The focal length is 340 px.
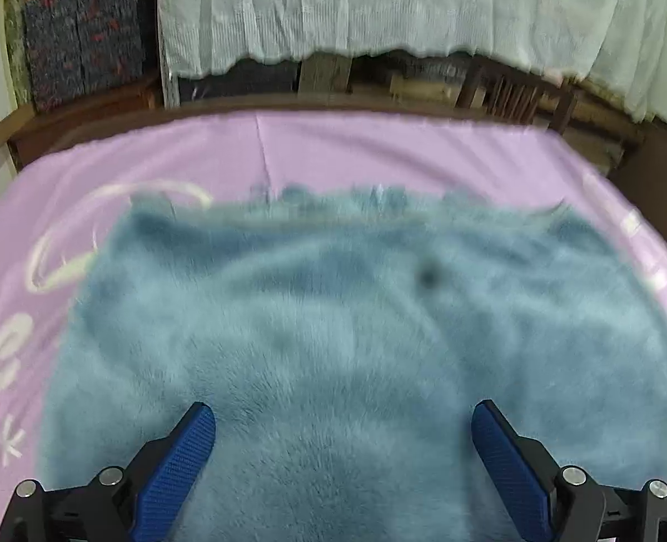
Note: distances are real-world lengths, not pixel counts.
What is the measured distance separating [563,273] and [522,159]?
29.0 cm

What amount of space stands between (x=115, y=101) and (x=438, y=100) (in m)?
1.050

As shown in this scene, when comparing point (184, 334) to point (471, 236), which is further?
point (471, 236)

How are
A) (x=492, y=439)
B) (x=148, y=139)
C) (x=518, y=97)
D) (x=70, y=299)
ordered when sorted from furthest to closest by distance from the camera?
(x=518, y=97) > (x=148, y=139) > (x=70, y=299) > (x=492, y=439)

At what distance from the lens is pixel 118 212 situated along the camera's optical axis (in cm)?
24.3

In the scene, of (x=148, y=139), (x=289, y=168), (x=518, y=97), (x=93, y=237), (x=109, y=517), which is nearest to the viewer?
(x=109, y=517)

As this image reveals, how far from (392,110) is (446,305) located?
404mm

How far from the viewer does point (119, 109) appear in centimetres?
84.2

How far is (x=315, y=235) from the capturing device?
0.166 m

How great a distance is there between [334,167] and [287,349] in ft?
0.728

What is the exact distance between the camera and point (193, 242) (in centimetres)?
15.5

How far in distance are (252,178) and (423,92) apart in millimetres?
957

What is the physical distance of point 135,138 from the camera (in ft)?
1.160

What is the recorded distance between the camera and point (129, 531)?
0.048m

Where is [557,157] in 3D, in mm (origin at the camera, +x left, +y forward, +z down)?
(-341, 428, -187)

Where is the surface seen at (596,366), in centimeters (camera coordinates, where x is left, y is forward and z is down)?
(-12.8, 12.5, 4.2)

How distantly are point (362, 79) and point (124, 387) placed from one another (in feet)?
3.866

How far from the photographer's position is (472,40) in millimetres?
845

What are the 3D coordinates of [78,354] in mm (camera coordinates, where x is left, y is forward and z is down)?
(107, 111, 31)

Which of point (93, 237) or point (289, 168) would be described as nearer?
point (93, 237)

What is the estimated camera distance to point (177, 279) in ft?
0.480

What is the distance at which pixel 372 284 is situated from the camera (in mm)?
149

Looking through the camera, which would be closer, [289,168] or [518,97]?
[289,168]
